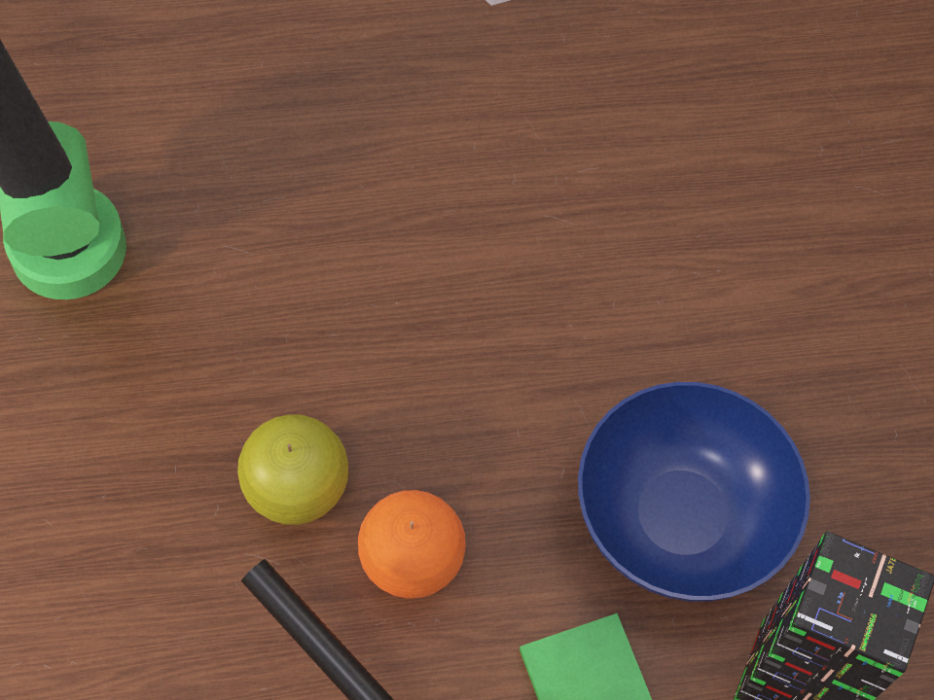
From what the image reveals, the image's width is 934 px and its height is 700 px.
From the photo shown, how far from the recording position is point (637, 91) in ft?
4.58

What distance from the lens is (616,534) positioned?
47.60 inches

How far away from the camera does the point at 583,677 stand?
3.826ft

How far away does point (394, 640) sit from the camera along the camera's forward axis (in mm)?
1182

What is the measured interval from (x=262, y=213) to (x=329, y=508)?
0.28m

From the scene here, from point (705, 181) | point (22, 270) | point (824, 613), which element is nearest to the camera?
point (824, 613)

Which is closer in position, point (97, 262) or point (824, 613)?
point (824, 613)

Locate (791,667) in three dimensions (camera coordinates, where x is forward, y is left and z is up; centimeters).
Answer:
(105.2, -21.1, -20.7)

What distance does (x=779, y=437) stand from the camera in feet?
3.96

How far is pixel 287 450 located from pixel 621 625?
0.903 feet

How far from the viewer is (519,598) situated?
3.933 ft

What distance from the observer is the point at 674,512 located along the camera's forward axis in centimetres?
122.8

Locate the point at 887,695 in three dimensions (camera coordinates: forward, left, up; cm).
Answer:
(117.6, -30.6, -25.2)

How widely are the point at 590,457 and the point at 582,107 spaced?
34.3cm

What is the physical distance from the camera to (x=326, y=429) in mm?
1188

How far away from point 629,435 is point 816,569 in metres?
0.26

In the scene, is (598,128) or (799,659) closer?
(799,659)
